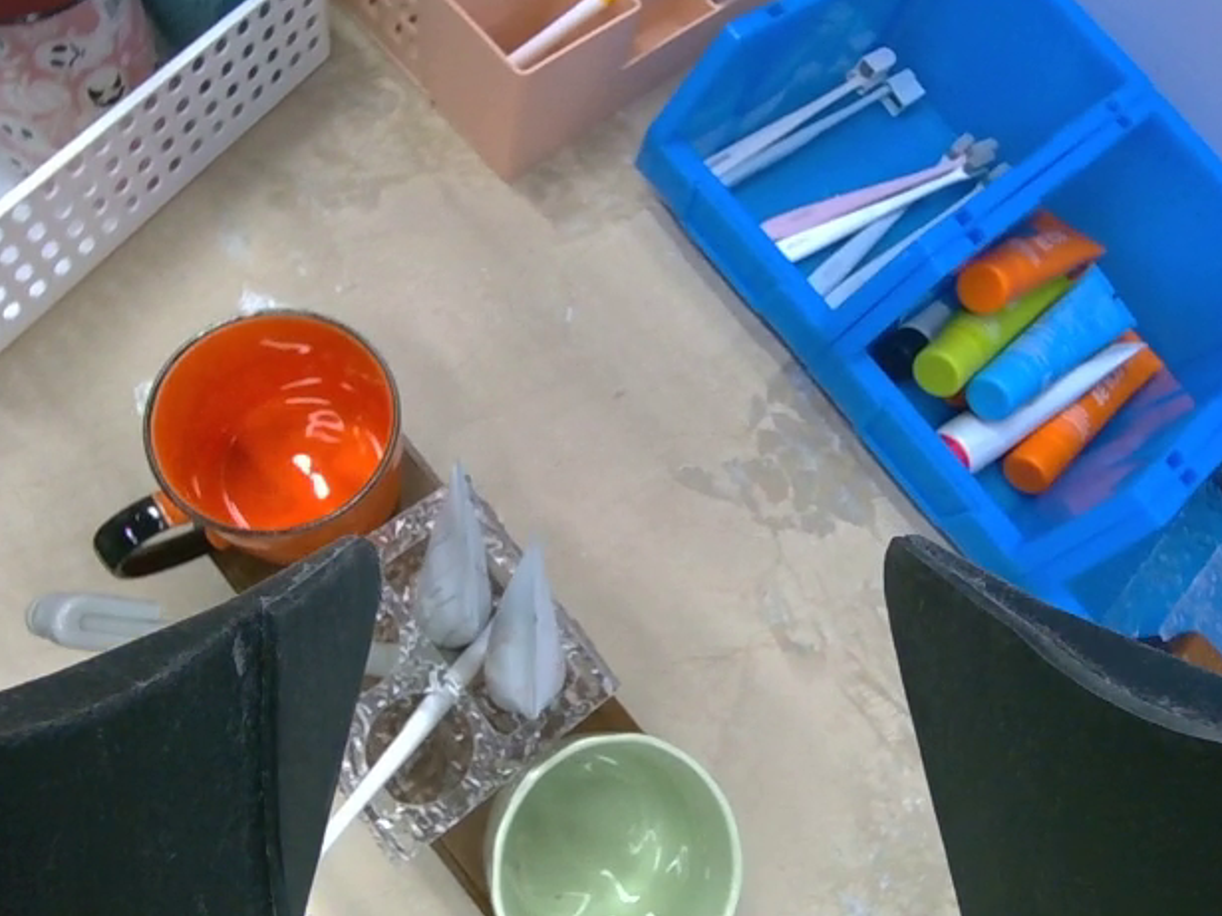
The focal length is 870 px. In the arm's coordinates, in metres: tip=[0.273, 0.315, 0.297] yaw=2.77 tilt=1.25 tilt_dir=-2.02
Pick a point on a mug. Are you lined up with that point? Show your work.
Mug: pixel (275, 400)
Where the gripper would land, going straight down: (560, 637)
Gap right in the picture: about -0.113 m
Gap up in the picture: about 0.118 m
Picture right, in the arm's axes = (cos(yaw), sin(yaw)) = (cos(2.77), sin(2.77)) = (-0.932, 0.363)
Picture up, in the arm's axes = (-sin(yaw), cos(yaw)) = (-0.363, -0.932)
Move = gap right * picture right + gap up * picture up = -0.113 * (-0.932, 0.363) + 0.118 * (-0.363, -0.932) = (0.062, -0.151) m
Target = tip + move = (0.273, 0.315) + (0.062, -0.151) = (0.335, 0.164) m
Distance to move = sqrt(0.062^2 + (-0.151)^2) = 0.163 m
Lined up (within 0.02 m)? 0.163 >= 0.02, so no
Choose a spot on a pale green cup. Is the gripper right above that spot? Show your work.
Pale green cup: pixel (614, 839)
Where the gripper would land, going straight down: (560, 637)
Gap right in the picture: about 0.047 m
Gap up in the picture: about -0.062 m
Picture right, in the arm's axes = (cos(yaw), sin(yaw)) = (cos(2.77), sin(2.77)) = (-0.932, 0.363)
Picture up, in the arm's axes = (-sin(yaw), cos(yaw)) = (-0.363, -0.932)
Move = gap right * picture right + gap up * picture up = 0.047 * (-0.932, 0.363) + (-0.062) * (-0.363, -0.932) = (-0.021, 0.075) m
Target = tip + move = (0.273, 0.315) + (-0.021, 0.075) = (0.252, 0.390) m
Distance to move = sqrt((-0.021)^2 + 0.075^2) = 0.078 m
Lined up (within 0.02 m)? 0.078 >= 0.02, so no
